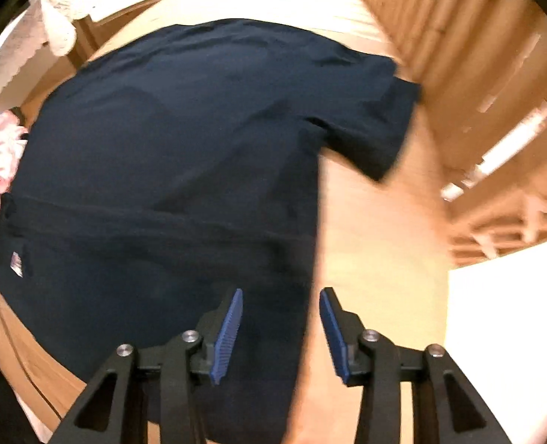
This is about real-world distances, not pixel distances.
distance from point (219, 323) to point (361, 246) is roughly 0.112 meters
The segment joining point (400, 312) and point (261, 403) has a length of 0.115 meters.
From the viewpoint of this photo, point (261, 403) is 0.113 meters away.
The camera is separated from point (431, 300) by 0.143 meters.
